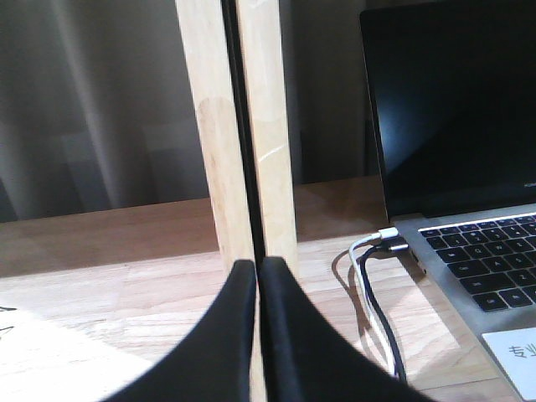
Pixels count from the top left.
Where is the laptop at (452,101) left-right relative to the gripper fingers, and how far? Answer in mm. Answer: Right by 202 millimeters.
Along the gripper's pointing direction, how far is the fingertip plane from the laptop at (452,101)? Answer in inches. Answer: 12.7 inches.
